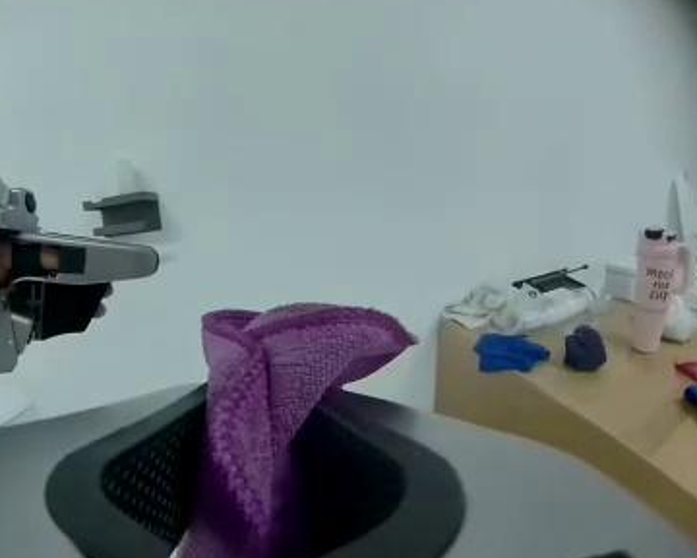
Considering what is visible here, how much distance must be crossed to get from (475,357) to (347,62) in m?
0.76

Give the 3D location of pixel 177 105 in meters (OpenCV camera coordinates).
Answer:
(-0.385, -0.414, 0.538)

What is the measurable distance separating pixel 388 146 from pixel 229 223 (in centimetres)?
43.6

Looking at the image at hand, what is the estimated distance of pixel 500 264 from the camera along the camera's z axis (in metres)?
0.85

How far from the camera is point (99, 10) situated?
0.40 m

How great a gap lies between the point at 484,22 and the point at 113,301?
4.414ft

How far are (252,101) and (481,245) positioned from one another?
707 millimetres

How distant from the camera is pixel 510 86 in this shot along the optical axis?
769mm

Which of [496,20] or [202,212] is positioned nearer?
[202,212]

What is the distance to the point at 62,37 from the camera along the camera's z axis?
38.3 cm

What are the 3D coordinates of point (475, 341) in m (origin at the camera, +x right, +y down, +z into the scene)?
(0.295, 0.145, 0.688)

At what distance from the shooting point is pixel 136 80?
490 mm

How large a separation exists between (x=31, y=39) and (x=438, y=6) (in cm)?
120.2

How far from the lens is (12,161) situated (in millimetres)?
415

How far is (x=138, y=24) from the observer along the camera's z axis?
45.3 cm

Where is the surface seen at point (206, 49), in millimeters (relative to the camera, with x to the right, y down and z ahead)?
(-313, -562, 527)

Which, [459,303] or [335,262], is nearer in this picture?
[335,262]

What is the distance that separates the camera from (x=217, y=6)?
50.8cm

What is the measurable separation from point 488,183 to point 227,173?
2.288 ft

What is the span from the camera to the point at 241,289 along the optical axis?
675 millimetres
